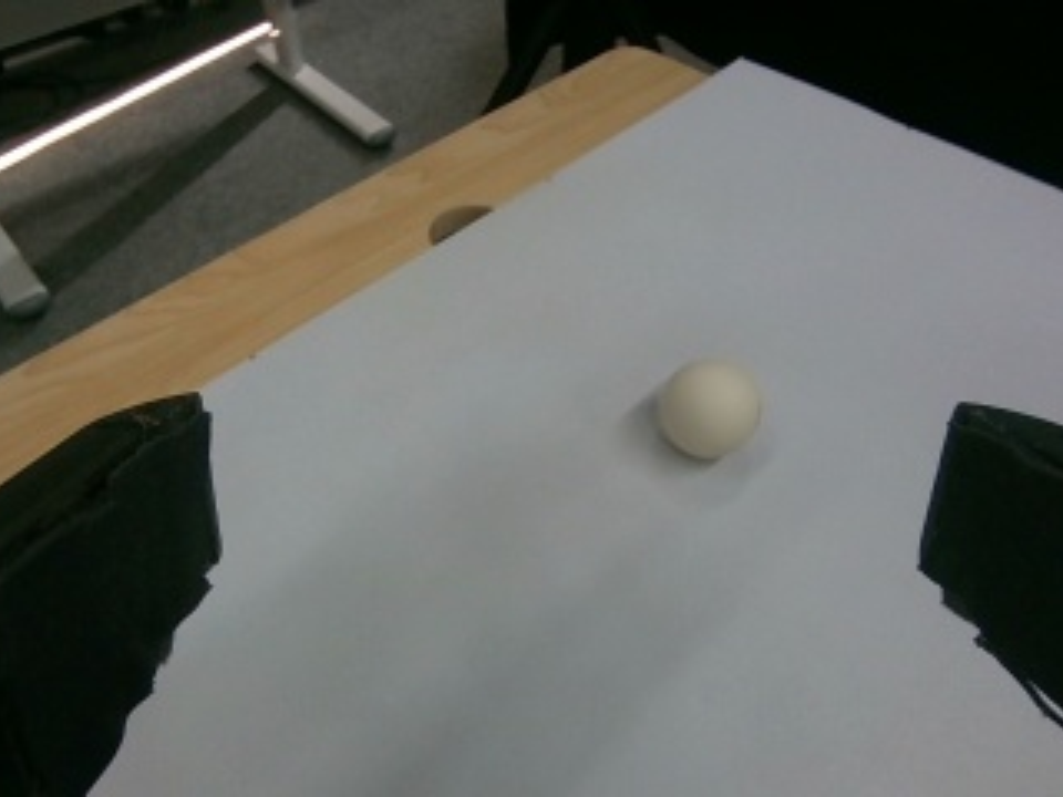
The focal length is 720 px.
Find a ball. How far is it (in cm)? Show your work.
Position in the image: (709, 410)
Endpoints: (658, 434), (756, 385)
Size in pixels = √((756 − 658)² + (434 − 385)²) = 110 px
Physical size ≈ 4.3 cm
Depth = focal length × physical size / size in pixels = 720 × 4.3 / 110 = 28.1 cm
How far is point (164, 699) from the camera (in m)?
0.243
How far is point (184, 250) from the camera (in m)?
1.343
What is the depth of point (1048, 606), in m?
0.067
